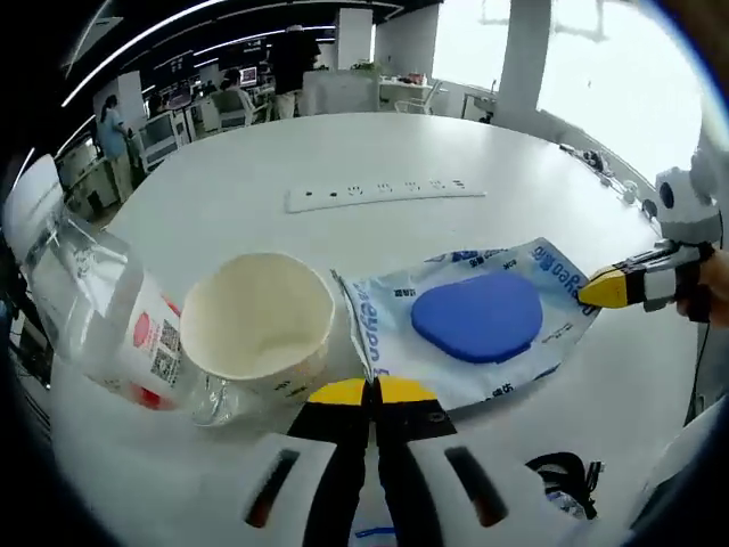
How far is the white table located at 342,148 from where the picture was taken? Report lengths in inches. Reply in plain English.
Somewhere near 17.0 in.
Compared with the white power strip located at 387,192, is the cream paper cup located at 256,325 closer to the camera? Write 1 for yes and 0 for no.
1
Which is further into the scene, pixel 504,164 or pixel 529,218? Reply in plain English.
Pixel 504,164 is further away.
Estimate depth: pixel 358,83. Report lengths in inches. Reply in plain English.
Maybe 42.8 in.
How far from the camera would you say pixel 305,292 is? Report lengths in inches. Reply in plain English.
4.6 in, roughly.
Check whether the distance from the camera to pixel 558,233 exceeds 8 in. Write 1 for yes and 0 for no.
1
